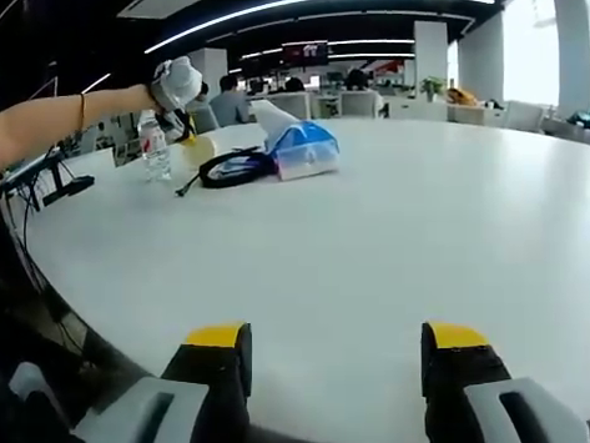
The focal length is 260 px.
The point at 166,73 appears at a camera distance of 32.1 centimetres.
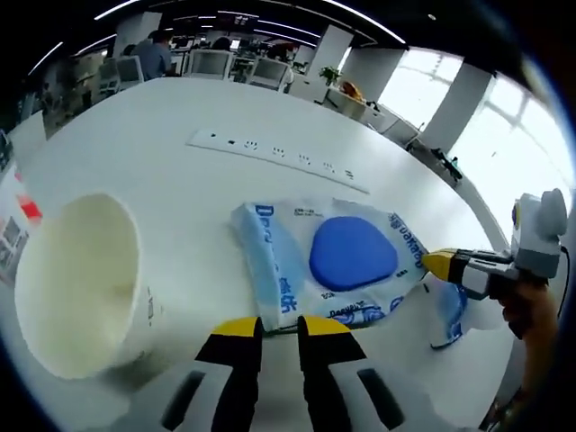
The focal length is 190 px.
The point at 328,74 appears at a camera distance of 267.9 centimetres.
